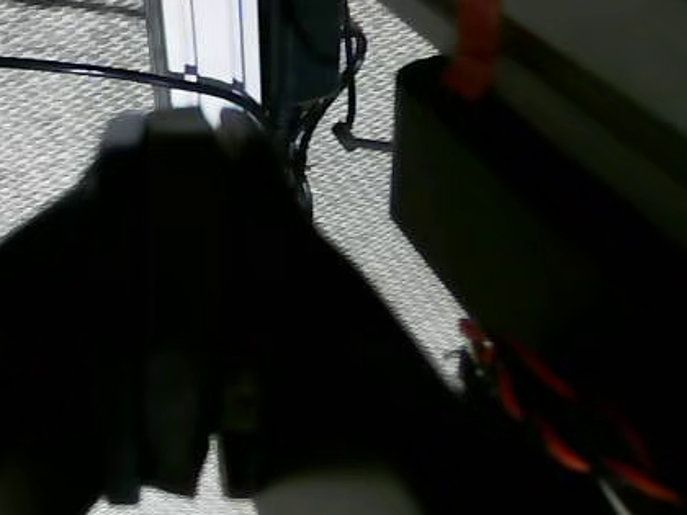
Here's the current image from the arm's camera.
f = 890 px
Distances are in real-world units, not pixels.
Say how far the spot at pixel (41,26) is from the spot at pixel (475,87). 15.1 inches or so.
For this image, determine the depth of the spot at pixel (663,210). Somewhere near 5.6 inches.
Depth estimate for the spot at pixel (646,103), please. Estimated at 5.6 inches.
is the spot at pixel (458,237) more distant from the lens than the spot at pixel (89,141)
Write 1 for yes and 0 for no. 0
I want the one farther from the camera, the spot at pixel (475,87) or the spot at pixel (41,26). The spot at pixel (41,26) is farther.
Camera distance of the spot at pixel (187,28)? It's about 18.9 inches away.
Length of the straight line joining the spot at pixel (187,28) and the spot at pixel (458,237)? It comes to 13.5 inches.
